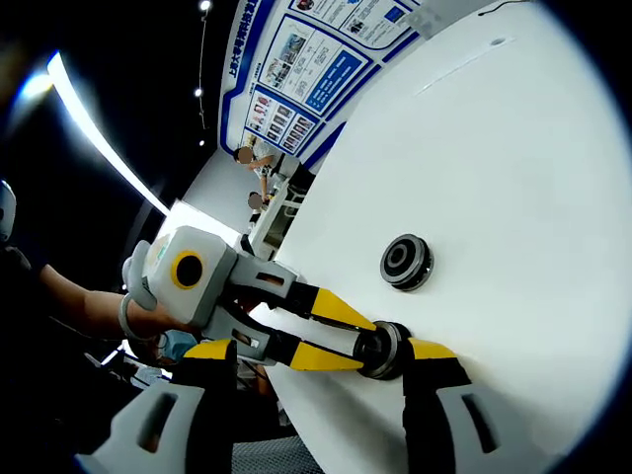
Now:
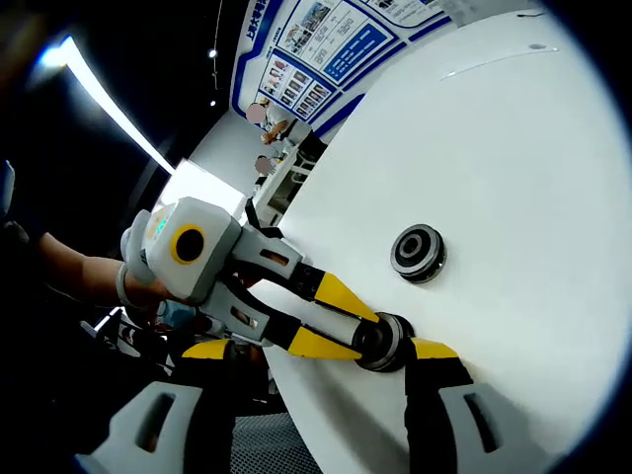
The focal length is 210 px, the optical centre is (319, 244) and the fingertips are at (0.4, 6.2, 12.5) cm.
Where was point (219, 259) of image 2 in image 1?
[218, 284]
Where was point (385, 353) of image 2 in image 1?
[385, 359]
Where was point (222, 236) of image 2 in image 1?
[219, 261]
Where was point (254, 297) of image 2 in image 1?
[254, 320]
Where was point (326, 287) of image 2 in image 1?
[321, 302]
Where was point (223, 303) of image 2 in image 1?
[224, 326]
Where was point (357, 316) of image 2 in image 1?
[355, 326]
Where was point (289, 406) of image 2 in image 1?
[296, 422]
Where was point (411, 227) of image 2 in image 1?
[396, 239]
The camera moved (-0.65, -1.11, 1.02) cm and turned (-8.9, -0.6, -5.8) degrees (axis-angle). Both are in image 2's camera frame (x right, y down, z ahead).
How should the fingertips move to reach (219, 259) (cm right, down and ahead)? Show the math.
Same point in image 1: (218, 284)
Lens distortion: too large to triangulate
Depth: about 14.3 cm
Right of the camera: about -7.5 cm
Down from the camera: about 1.1 cm
From the fingertips = (right, down, depth) - fingertips = (-7.5, 1.1, 14.3) - (0.4, 6.2, 12.5) = (-7.9, -5.1, 1.8) cm
Between the fingers? no
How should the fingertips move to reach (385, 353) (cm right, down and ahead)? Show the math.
Same point in image 1: (385, 359)
Lens distortion: large, but it mostly cancels out here
Without the rotation = (385, 359) rotated by (8.9, 0.6, 5.8) degrees = (373, 326)
Shift in y = 326 - 353 = -27 px
Pixels from centre = 326 - 244 = 82 px
Depth = (focal length * move down - pixels from centre * move ahead) / shift = (210 * (-1.11) - 82 * 1.02) / (-27) = (-233.1 - 83.64) / (-27) = -316.74 / (-27) = 11.7 cm
Right of the camera: about 4.2 cm
Down from the camera: about 7.0 cm
From the fingertips = (right, down, depth) - fingertips = (4.2, 7.0, 11.7) - (0.4, 6.2, 12.5) = (3.8, 0.8, -0.8) cm
Between the fingers? maybe
